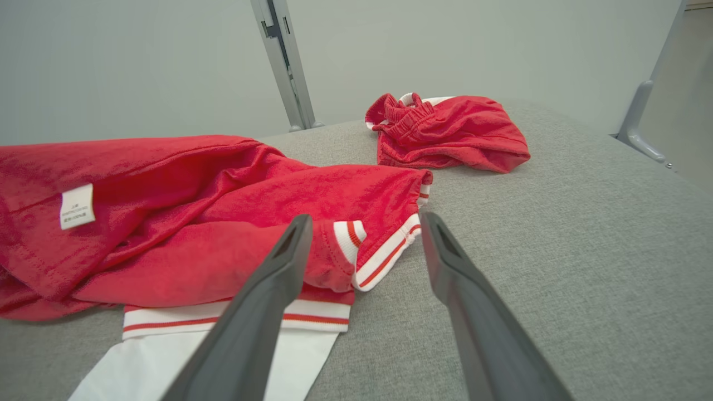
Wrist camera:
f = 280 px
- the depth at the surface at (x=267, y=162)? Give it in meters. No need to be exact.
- approximately 0.28 meters
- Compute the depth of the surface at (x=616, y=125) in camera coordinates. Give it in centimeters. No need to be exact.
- approximately 83 centimeters
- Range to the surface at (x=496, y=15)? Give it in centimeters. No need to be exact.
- approximately 66 centimeters
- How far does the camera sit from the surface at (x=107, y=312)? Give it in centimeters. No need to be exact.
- approximately 21 centimeters
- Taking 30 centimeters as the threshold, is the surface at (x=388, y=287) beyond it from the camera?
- nope
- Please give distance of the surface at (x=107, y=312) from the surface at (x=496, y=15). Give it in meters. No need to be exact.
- approximately 0.89 meters
